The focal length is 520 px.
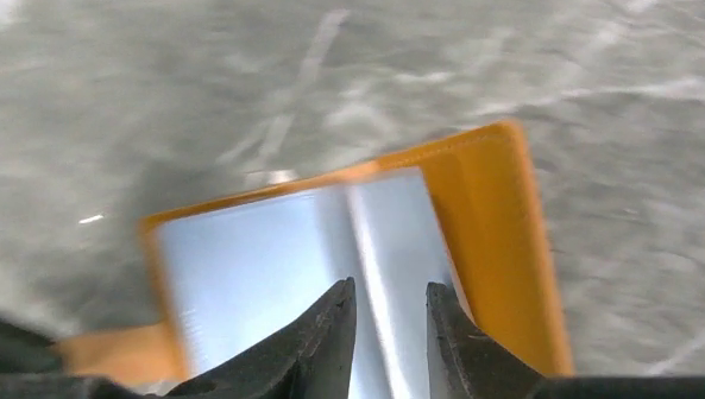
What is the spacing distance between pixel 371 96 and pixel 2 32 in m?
0.140

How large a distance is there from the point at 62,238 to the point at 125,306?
36mm

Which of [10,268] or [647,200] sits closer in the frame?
[647,200]

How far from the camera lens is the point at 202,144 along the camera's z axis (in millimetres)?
197

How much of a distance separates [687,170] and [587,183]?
3.4cm

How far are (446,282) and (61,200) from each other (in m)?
0.149

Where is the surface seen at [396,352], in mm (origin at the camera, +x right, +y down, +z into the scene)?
(15, 52, 174)

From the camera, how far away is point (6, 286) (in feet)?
0.707

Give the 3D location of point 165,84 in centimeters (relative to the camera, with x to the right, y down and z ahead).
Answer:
(-6.7, -4.1, 19.8)

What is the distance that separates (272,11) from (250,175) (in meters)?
0.058

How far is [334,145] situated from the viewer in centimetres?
18.8

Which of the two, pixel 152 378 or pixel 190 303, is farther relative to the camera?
pixel 152 378

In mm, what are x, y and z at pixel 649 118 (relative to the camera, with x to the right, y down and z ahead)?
(101, -28, 167)

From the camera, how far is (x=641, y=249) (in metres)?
0.170

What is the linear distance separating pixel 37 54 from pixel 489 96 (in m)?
0.167

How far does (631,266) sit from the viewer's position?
0.171m

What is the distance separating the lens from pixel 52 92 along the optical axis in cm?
20.6

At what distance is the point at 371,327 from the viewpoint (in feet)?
0.571

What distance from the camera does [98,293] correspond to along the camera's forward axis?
209mm

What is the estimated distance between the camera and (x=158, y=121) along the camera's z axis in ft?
0.655

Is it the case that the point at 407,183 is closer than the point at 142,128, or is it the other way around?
the point at 407,183
